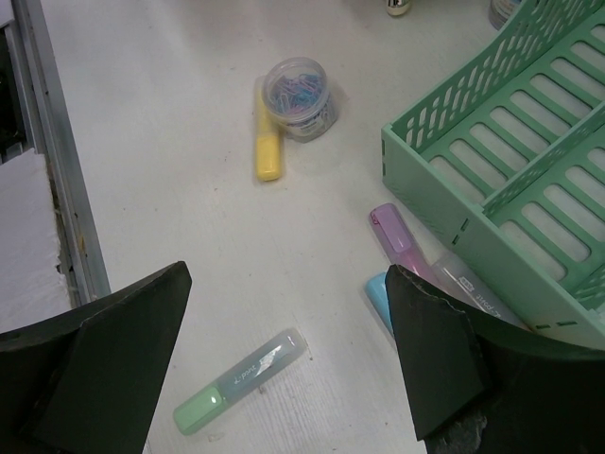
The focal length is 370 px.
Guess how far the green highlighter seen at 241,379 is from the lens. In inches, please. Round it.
12 inches
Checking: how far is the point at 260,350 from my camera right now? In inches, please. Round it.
12 inches
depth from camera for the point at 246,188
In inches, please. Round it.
14 inches
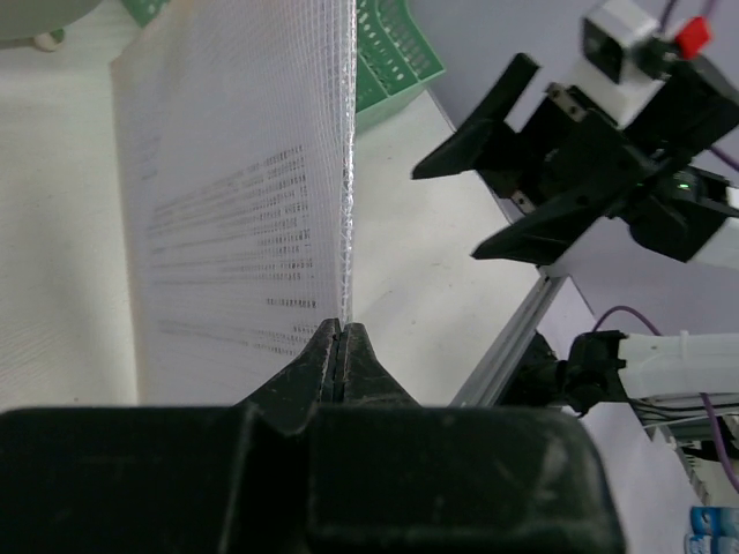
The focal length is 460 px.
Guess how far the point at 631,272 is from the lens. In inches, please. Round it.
31 inches
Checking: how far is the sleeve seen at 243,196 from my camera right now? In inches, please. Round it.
7 inches
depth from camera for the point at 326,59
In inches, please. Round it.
6 inches
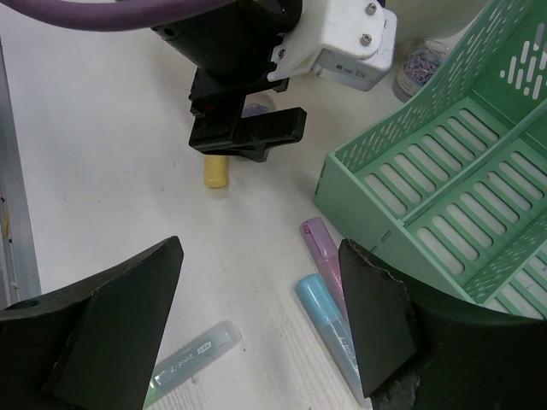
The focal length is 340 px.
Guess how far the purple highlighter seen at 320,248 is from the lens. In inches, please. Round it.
13 inches
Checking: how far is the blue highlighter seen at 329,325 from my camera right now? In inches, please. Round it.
11 inches
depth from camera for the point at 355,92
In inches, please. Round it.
17 inches
